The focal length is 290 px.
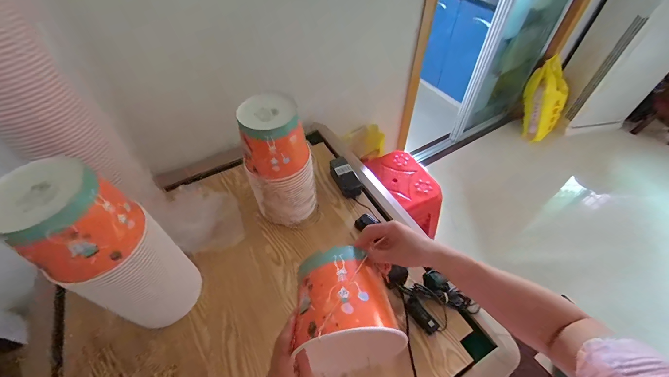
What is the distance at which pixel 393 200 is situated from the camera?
869 millimetres

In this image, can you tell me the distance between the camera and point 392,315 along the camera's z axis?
402mm

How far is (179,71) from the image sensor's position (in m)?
0.818

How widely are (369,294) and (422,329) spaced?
320mm

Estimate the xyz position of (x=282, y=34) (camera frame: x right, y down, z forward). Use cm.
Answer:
(-24.9, -73.7, 139.0)

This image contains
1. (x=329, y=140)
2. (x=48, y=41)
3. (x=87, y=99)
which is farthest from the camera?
(x=329, y=140)

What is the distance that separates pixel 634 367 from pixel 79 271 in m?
0.677

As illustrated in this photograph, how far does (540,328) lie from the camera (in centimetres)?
37.8

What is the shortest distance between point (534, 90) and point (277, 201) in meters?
1.956

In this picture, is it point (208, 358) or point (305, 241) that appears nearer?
point (208, 358)

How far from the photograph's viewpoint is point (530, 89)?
1.885m

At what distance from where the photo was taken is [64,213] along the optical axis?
1.275 feet

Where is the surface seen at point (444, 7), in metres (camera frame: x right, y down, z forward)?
(0.770, -1.263, 2.032)

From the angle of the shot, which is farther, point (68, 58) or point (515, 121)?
point (515, 121)

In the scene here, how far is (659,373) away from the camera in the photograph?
0.242 metres

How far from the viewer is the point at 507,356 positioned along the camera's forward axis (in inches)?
24.44

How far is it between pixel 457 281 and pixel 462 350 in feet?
0.964

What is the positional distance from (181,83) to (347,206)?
58.7cm

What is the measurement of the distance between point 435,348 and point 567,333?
0.300 meters

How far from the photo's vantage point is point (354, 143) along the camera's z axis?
132.4 cm

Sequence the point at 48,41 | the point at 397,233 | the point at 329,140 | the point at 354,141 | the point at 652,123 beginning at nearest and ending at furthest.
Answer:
the point at 397,233
the point at 48,41
the point at 329,140
the point at 354,141
the point at 652,123

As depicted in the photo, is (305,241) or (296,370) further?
(305,241)

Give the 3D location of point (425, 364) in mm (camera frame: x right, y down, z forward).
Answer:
(188, 364, 602)
